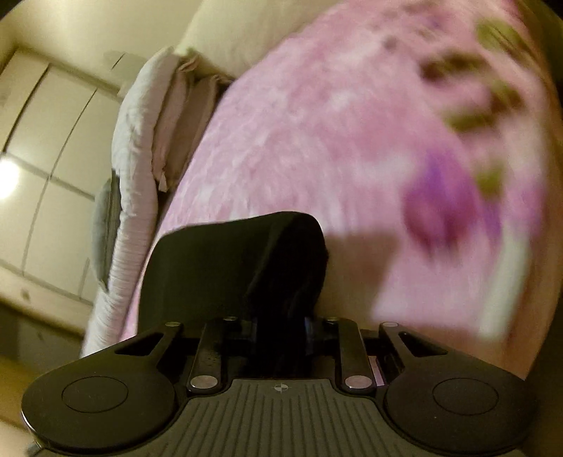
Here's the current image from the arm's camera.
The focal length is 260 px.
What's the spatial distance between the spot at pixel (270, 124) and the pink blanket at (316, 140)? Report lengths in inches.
5.7 in.
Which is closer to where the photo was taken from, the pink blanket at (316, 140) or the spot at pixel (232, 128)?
The pink blanket at (316, 140).
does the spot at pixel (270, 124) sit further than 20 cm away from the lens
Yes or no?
Yes.
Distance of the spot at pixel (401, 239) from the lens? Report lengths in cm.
14.0 cm.
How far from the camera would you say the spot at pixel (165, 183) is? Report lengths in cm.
72.0 cm.
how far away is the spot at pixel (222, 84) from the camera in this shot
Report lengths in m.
0.777 m.
